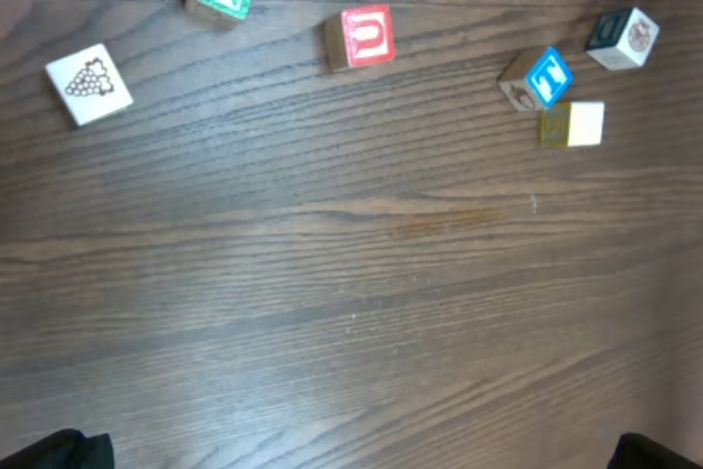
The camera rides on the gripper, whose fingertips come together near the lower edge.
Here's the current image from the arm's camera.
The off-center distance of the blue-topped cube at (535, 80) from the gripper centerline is 133 mm right.
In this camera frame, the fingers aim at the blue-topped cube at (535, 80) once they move up.
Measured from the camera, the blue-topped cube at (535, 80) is 337 mm away.
